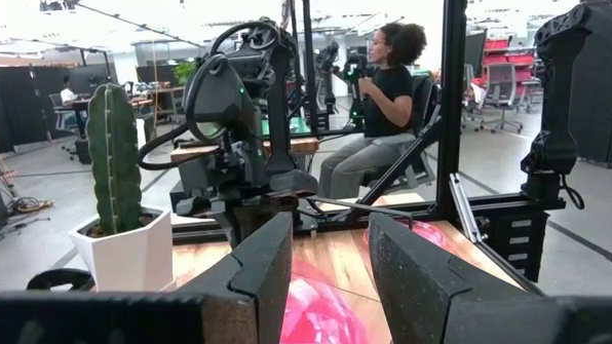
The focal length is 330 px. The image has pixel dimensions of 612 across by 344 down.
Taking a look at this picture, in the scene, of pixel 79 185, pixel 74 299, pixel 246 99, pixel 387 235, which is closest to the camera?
pixel 74 299

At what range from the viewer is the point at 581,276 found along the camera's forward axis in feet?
6.335

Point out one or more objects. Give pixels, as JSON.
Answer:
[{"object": "person", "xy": [380, 104]}]

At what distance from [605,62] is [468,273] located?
15.014ft

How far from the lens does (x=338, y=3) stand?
4.654m

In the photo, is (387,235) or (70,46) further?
(70,46)

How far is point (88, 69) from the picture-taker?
504.6cm

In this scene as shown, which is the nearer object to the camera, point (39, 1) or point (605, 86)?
point (605, 86)

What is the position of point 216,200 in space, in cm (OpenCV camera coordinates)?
(-10.9, 3.5, 40.5)

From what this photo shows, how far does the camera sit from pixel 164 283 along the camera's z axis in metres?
0.551

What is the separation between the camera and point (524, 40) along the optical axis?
16.897ft

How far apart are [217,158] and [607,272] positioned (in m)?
2.525

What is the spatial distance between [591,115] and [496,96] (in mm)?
1857

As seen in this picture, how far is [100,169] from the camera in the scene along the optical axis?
49.4 cm

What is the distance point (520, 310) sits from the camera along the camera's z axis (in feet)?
0.143

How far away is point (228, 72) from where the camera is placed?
36.0 centimetres

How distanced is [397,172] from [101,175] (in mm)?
560

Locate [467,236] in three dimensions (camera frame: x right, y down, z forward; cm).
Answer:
(33.6, 13.4, 69.1)
